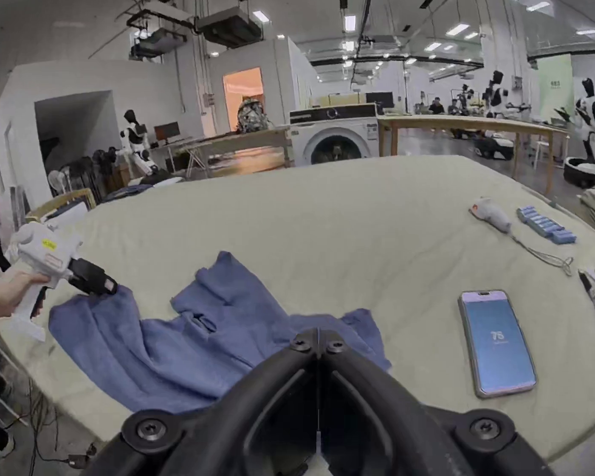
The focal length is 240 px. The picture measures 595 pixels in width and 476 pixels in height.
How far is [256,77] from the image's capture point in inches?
220.31

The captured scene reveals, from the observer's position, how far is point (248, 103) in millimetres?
1708

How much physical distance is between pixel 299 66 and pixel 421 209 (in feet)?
24.274

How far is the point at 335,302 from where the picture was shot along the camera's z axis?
32.3 centimetres

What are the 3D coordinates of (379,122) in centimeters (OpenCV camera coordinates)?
(53.5, -76.0, 140.6)

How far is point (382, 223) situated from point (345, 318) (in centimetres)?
26.6

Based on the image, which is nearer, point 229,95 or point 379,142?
point 379,142

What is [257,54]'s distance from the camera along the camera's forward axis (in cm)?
517.6

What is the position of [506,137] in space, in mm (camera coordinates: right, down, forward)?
(3608, -1708, 2863)

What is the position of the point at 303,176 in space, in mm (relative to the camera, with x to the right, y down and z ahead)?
(20, -245, 941)

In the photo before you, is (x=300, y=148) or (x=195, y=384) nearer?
(x=195, y=384)

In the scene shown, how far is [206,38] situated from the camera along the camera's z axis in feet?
13.559

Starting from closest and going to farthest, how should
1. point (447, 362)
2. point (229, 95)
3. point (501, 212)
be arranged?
point (447, 362) < point (501, 212) < point (229, 95)

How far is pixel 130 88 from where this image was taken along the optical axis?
155.21 inches

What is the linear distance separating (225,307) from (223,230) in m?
0.291

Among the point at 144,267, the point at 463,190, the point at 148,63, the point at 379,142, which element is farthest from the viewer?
the point at 148,63

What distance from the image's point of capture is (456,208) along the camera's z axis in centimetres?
49.7

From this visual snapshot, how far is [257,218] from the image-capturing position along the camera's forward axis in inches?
24.71

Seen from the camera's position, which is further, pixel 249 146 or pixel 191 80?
pixel 191 80

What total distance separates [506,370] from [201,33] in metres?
7.167

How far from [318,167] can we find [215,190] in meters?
0.458

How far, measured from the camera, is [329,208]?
614 mm

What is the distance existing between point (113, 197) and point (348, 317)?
144.7 centimetres
